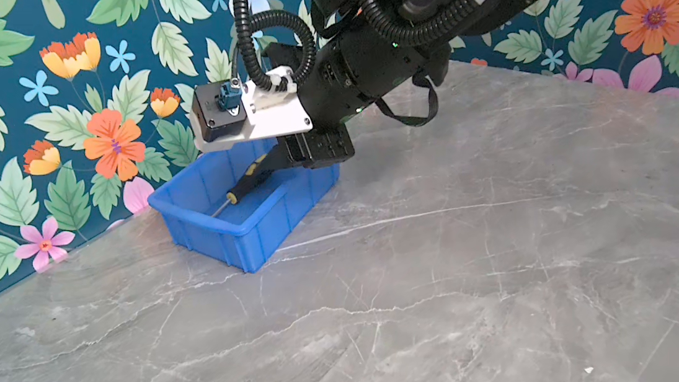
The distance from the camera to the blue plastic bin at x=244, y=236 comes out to 39 cm.
